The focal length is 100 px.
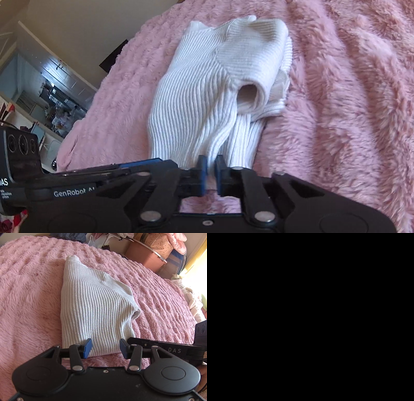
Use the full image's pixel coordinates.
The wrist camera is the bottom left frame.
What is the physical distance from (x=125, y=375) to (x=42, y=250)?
21.21 inches

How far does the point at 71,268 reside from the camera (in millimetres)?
249

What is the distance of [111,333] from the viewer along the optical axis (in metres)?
0.187

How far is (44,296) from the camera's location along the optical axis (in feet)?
0.649

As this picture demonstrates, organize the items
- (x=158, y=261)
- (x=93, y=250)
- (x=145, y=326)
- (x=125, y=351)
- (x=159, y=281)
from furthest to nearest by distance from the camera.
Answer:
(x=158, y=261), (x=159, y=281), (x=93, y=250), (x=145, y=326), (x=125, y=351)

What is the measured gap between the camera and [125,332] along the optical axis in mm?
201

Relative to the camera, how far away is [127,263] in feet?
2.177

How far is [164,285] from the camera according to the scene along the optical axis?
0.840 metres

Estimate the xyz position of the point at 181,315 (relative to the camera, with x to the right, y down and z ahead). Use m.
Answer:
(0.542, -0.015, 0.542)

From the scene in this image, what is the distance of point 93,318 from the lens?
0.182m

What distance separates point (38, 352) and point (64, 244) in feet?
2.086

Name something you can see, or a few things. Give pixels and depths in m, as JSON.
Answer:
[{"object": "white ribbed knit sweater", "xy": [93, 305], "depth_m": 0.192}, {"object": "pink fluffy bedspread", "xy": [29, 295], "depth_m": 0.176}]

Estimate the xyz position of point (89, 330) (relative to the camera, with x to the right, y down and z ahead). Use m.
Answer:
(-0.030, 0.024, 0.172)

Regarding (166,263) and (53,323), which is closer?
(53,323)

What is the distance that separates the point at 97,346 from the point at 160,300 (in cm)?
47.6

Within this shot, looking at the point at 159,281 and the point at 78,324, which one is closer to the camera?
the point at 78,324

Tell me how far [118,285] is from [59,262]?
0.789ft

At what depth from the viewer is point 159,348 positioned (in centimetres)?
8.7
